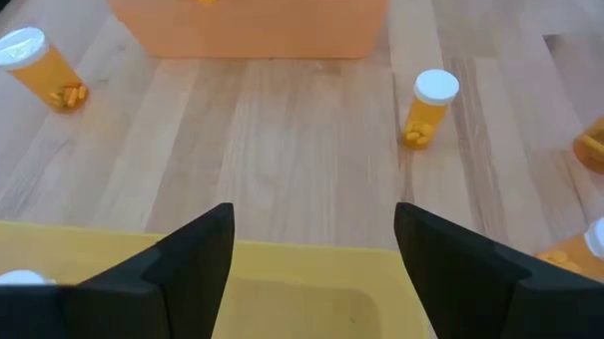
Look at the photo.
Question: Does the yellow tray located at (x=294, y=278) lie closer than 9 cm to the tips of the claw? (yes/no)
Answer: no

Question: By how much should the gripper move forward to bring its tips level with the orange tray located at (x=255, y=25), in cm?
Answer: around 21.4 cm

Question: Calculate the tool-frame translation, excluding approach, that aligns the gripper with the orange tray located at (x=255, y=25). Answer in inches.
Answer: 1.6 in to the left; 2.9 in up

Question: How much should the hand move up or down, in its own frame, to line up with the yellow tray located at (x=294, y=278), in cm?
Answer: 8.9 cm down

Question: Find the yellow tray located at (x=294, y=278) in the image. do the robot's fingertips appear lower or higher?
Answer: higher

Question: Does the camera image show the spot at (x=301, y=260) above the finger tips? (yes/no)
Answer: no

